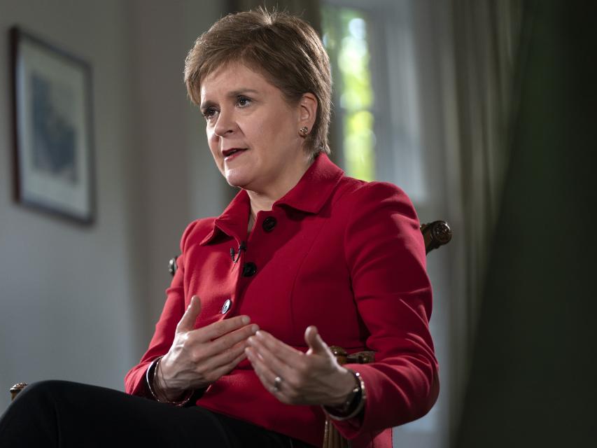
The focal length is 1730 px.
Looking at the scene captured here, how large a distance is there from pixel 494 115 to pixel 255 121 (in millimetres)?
6287

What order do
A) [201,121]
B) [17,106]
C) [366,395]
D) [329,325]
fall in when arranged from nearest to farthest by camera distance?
[366,395] → [329,325] → [17,106] → [201,121]

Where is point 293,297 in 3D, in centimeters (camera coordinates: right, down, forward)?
(-1, 14, 326)

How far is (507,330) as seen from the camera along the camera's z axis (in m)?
9.92

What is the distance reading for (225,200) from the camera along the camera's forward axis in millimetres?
8523

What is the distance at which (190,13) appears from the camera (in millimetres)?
8445

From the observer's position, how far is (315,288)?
3.26 metres

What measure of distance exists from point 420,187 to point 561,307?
111cm

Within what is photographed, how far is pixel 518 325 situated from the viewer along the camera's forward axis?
9915mm

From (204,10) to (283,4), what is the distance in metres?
0.49

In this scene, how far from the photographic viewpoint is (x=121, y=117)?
8.52m

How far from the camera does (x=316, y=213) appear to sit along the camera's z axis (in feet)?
11.4

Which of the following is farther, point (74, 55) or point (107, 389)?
point (74, 55)

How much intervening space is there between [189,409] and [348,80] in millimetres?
6655

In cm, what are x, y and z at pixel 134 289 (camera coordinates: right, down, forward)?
(-80, 32, 841)

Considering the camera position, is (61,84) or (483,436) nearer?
(61,84)

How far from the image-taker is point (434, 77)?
9.68 metres

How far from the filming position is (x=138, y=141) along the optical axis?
867 cm

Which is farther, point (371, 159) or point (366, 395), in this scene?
point (371, 159)

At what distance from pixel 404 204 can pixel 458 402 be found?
5.92 m

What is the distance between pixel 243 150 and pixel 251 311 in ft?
1.43

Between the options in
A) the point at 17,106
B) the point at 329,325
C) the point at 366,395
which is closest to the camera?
the point at 366,395

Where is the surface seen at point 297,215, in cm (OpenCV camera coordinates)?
(0, -2, 354)
